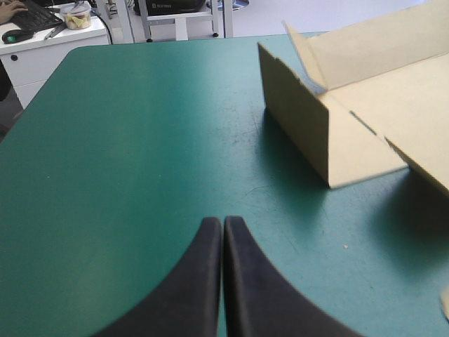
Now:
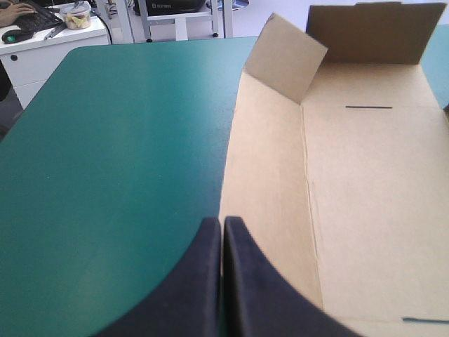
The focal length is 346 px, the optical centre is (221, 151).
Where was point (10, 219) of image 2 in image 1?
[10, 219]
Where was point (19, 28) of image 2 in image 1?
[19, 28]
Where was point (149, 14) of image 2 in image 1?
[149, 14]
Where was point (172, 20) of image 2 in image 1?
[172, 19]
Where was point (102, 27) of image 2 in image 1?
[102, 27]
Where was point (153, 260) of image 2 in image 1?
[153, 261]
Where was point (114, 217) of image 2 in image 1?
[114, 218]
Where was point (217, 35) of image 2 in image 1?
[217, 35]
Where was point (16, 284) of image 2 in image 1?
[15, 284]
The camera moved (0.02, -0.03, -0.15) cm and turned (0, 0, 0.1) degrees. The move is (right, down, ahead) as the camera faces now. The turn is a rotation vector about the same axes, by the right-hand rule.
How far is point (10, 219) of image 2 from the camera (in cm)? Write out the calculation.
Match in image 1: (10, 219)
Lens distortion: small
Without the rotation = (10, 219) rotated by (0, 0, -0.1) degrees = (10, 219)
Shift in x = 10 - 10 = 0 px, too small to triangulate
Depth by eye ≈ 37.0 cm
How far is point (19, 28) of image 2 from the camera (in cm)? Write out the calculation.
Match in image 1: (19, 28)
Lens distortion: small
Without the rotation = (19, 28) rotated by (0, 0, -0.1) degrees = (19, 28)
Shift in x = 19 - 19 = 0 px, too small to triangulate
Depth by eye ≈ 137.8 cm
